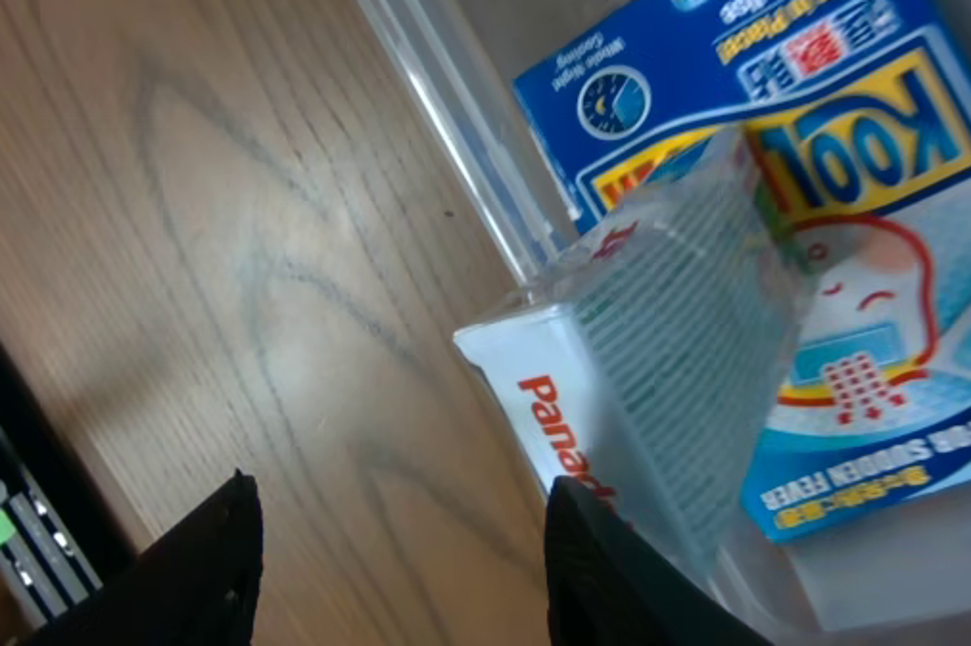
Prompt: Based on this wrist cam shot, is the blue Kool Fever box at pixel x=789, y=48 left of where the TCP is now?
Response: Nope

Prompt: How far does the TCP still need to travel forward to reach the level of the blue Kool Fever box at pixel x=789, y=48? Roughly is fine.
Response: 4in

